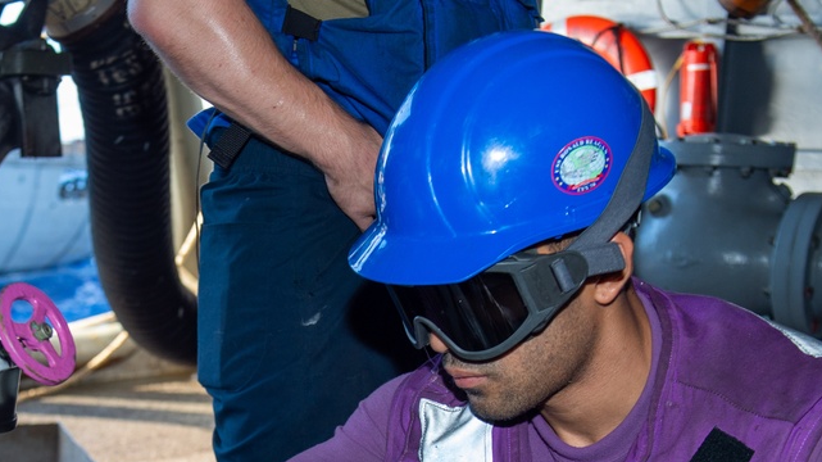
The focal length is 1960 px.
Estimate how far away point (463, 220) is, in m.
1.865
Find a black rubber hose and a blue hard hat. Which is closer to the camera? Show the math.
Black rubber hose: at (132, 186), depth ~ 366.3 cm
Blue hard hat: at (502, 157), depth ~ 185.7 cm
Comparison: 185.7 < 366.3
Closer: blue hard hat
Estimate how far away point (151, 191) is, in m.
3.714
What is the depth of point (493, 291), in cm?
185.8
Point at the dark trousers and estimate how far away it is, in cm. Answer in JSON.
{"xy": [264, 420], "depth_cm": 240.6}
